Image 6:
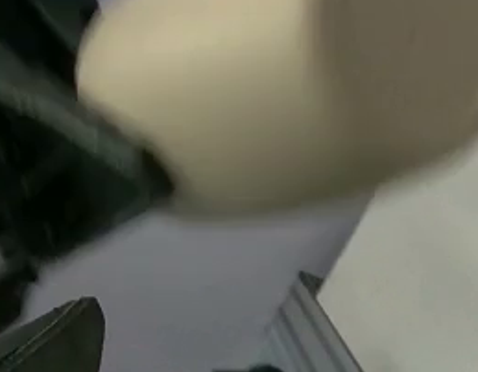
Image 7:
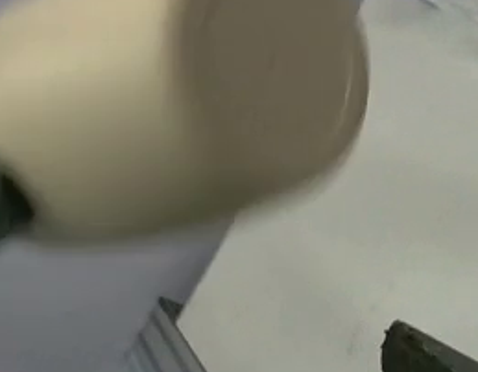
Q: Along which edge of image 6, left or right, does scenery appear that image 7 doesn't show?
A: left
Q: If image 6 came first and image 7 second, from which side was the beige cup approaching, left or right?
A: right
